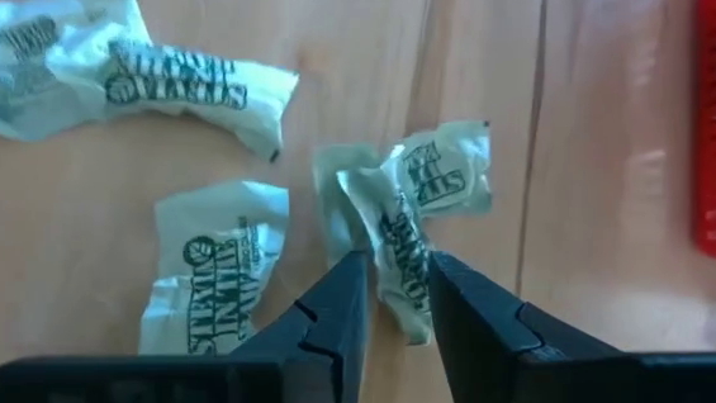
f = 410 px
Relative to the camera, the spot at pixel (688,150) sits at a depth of 15.3 cm.
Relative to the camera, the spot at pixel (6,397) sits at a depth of 3.7 cm.
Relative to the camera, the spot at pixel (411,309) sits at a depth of 11.2 cm.
